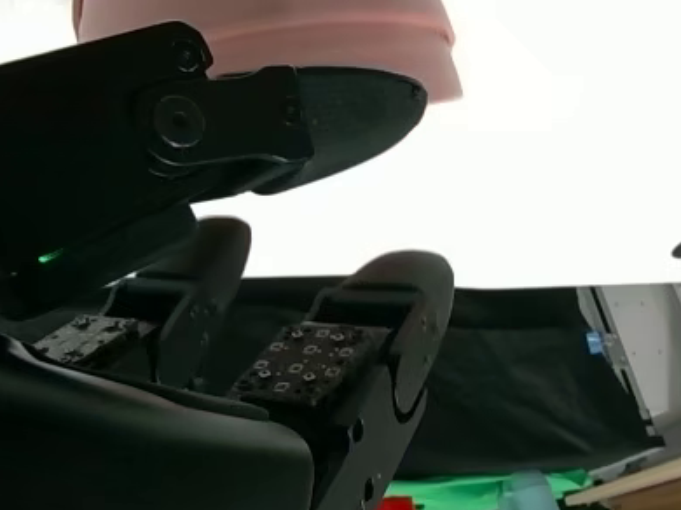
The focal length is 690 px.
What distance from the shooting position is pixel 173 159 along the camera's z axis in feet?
0.304

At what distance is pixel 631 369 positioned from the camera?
104.8 centimetres

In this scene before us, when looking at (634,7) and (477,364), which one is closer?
(634,7)

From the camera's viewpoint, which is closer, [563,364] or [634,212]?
[634,212]

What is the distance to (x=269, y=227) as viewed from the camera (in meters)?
0.471

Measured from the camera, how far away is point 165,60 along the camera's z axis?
0.094 m

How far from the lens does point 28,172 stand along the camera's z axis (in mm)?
81

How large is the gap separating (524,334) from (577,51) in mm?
658

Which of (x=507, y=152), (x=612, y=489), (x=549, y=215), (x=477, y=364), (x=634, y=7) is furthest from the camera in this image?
(x=612, y=489)

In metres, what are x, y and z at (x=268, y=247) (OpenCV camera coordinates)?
(-0.052, -0.005, 0.497)

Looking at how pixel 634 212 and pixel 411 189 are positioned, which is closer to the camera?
pixel 411 189

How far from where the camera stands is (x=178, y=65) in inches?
3.75

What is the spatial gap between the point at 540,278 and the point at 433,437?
1.064 ft

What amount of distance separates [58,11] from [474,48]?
0.196 metres

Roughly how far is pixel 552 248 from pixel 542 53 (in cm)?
23.9

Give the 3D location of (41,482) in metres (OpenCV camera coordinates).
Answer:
(-0.026, 0.020, 0.059)

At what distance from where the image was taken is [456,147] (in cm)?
42.9

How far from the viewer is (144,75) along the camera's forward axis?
3.60 inches

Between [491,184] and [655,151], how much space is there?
112 mm

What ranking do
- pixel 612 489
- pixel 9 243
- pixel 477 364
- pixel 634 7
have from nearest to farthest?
pixel 9 243
pixel 634 7
pixel 477 364
pixel 612 489

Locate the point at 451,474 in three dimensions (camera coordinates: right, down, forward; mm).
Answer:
(139, 275, 857)

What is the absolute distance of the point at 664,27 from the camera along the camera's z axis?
1.192 feet

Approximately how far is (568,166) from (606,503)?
1.828 meters
